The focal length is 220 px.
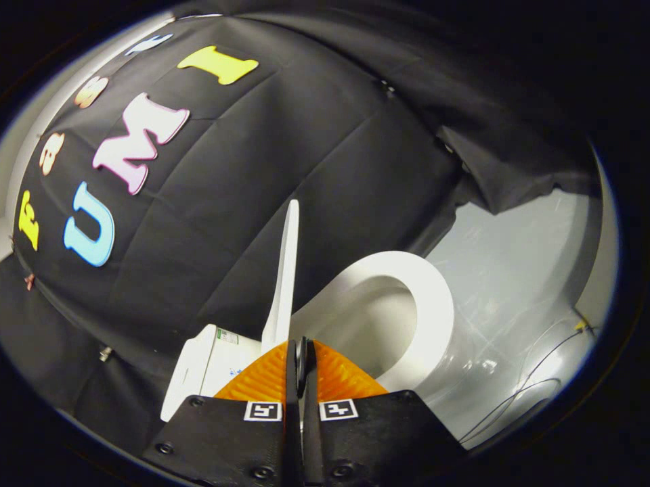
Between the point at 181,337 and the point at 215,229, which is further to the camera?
the point at 181,337

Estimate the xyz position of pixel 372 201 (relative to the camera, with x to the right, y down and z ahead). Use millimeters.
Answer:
(159, -161, 717)

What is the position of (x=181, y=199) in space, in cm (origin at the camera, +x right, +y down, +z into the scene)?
(-42.5, -15.7, 55.2)

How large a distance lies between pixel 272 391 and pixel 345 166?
68.5 cm

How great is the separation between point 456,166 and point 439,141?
5.73 inches

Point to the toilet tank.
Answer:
(209, 369)

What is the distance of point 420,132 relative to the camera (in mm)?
681

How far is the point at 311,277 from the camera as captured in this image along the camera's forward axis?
0.751 meters

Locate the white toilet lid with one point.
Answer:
[286, 270]

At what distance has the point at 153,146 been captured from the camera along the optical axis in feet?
1.522

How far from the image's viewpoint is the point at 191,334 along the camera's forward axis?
27.56 inches

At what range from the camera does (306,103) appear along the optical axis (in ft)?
1.814

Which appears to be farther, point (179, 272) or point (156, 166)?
point (179, 272)

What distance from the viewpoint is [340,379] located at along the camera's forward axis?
0.284 ft

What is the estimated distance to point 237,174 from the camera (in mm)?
579

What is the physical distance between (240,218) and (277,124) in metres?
0.350

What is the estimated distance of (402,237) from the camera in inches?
31.32

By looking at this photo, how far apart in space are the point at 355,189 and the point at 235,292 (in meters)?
0.557

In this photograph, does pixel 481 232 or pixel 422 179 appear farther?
pixel 422 179
